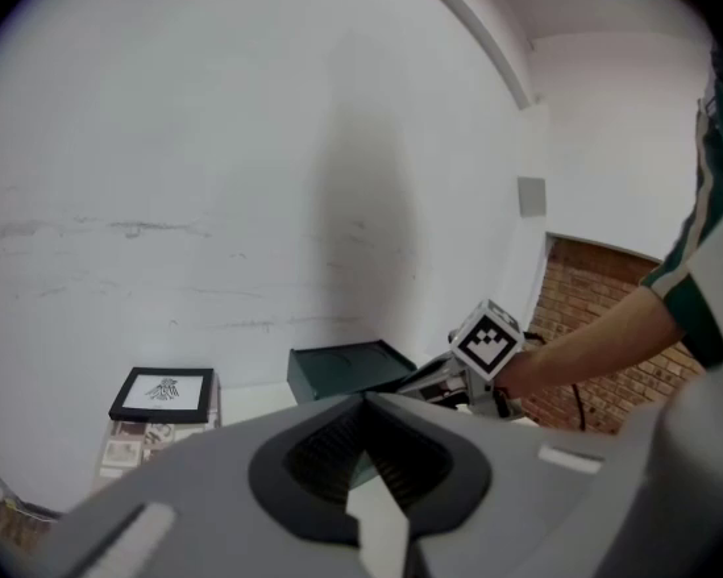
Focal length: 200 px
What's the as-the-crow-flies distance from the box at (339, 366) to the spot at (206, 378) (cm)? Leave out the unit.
24.2
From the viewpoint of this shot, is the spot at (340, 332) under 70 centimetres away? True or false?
true
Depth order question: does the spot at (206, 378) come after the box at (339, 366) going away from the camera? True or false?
false
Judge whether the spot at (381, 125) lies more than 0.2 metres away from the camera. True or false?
true
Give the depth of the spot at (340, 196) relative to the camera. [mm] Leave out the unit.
358
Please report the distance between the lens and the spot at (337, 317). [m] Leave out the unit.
0.421
